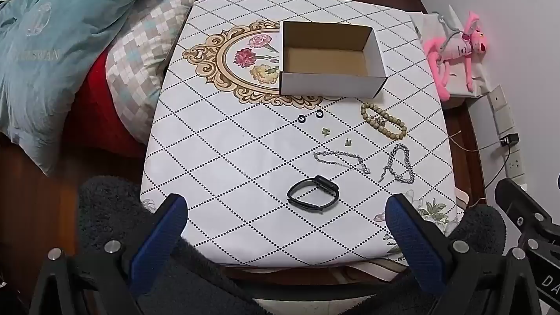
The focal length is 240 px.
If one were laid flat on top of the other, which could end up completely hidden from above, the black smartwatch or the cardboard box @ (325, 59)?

The black smartwatch.

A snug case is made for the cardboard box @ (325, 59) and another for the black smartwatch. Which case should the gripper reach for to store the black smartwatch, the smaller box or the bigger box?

The smaller box.

